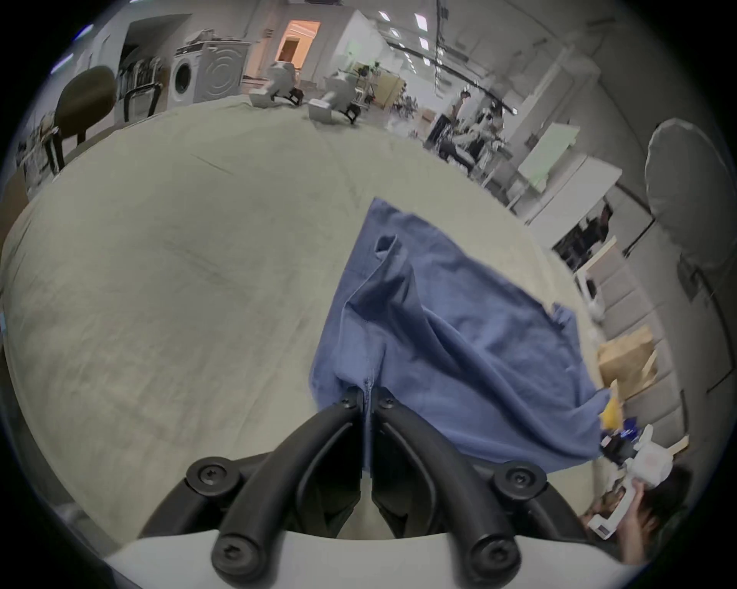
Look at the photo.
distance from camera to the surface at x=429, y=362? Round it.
18 cm
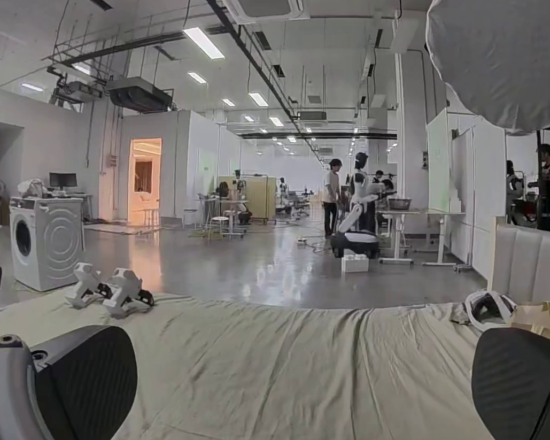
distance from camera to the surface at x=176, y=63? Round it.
741 cm
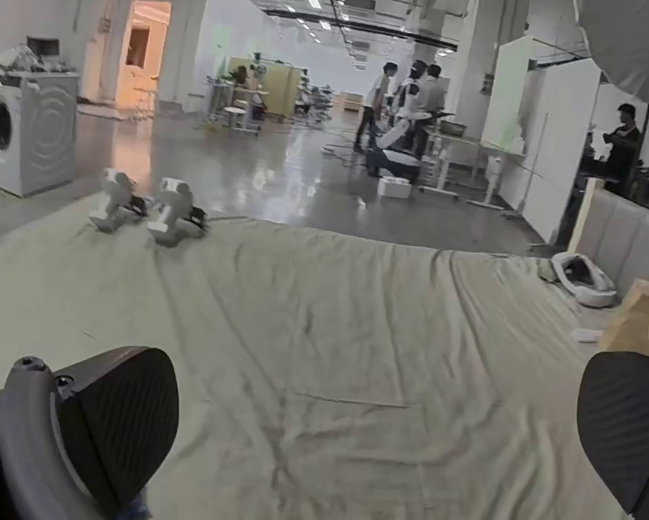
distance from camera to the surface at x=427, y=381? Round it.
68 cm
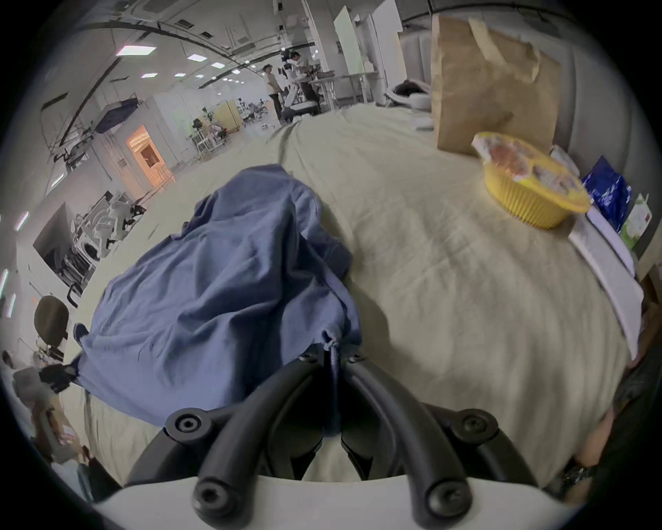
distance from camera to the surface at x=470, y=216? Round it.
18 cm
